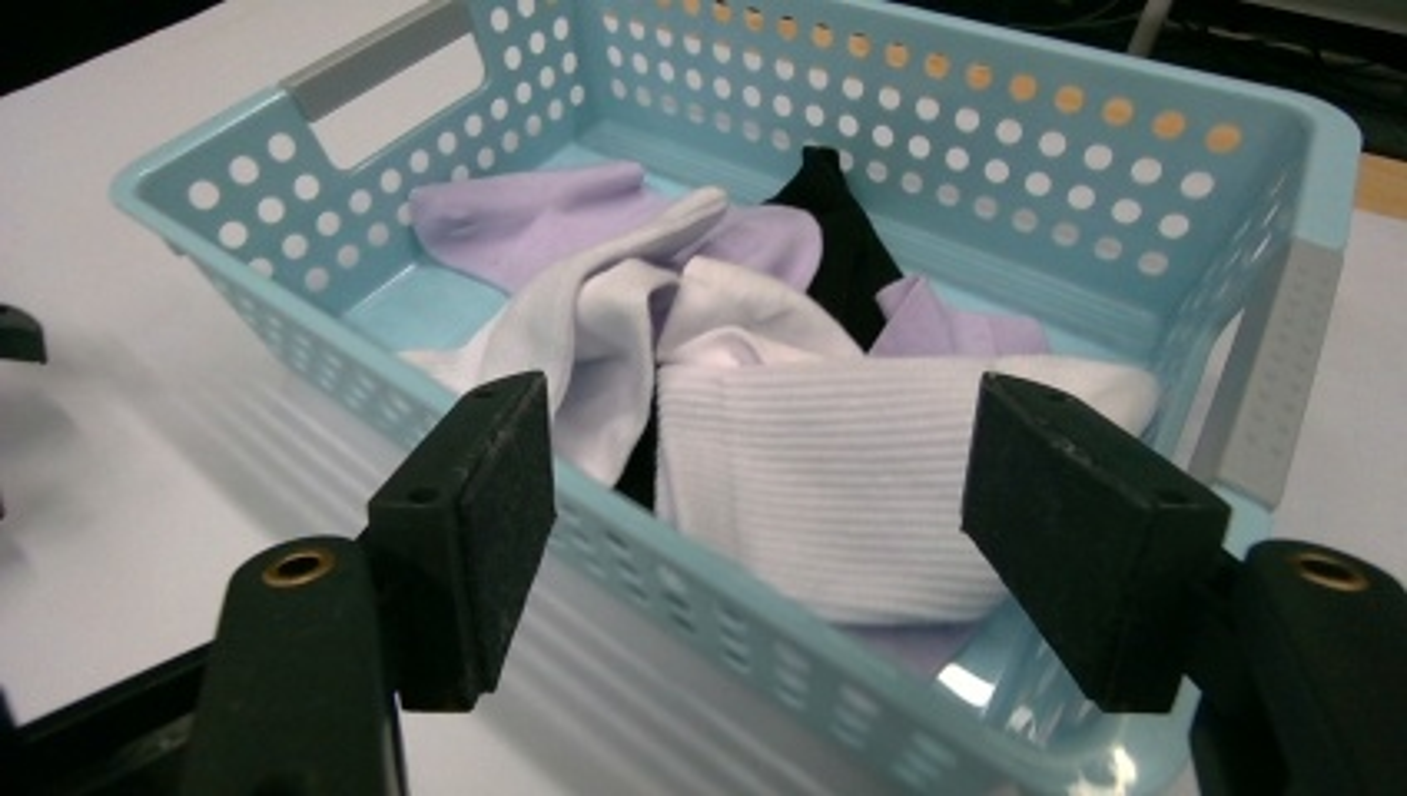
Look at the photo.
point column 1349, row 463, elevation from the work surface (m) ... 0.00
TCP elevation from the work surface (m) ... 0.11
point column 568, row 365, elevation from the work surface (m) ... 0.04
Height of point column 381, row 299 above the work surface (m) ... 0.00
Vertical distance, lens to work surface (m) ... 0.20
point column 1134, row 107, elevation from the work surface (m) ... 0.07
